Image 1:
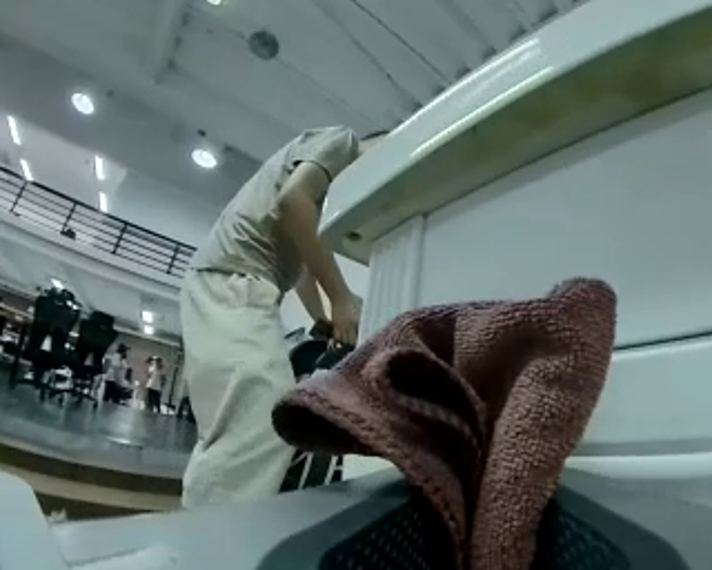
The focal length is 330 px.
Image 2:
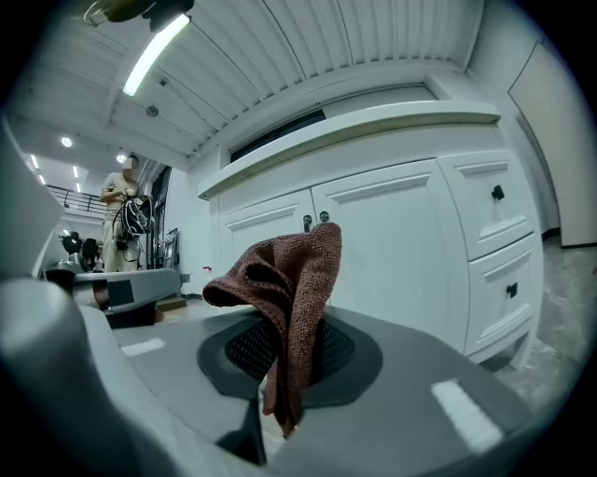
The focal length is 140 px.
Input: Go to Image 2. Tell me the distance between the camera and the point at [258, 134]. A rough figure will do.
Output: 2017 millimeters
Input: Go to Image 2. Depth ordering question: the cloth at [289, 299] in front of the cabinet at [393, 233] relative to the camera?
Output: yes
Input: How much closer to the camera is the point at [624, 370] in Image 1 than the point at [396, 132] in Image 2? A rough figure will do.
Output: 162 millimeters
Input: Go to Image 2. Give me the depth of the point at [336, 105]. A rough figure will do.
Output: 1509 millimeters
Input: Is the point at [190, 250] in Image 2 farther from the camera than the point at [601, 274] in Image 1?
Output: yes
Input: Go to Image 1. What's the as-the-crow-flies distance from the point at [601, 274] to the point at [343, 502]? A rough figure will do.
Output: 105 millimeters
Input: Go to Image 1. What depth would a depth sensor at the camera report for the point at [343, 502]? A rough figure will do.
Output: 75 millimeters
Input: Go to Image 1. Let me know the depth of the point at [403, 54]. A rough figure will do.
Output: 2121 millimeters
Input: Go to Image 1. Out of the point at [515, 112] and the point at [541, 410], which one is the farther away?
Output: the point at [515, 112]
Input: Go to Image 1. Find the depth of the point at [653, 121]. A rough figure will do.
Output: 88 millimeters
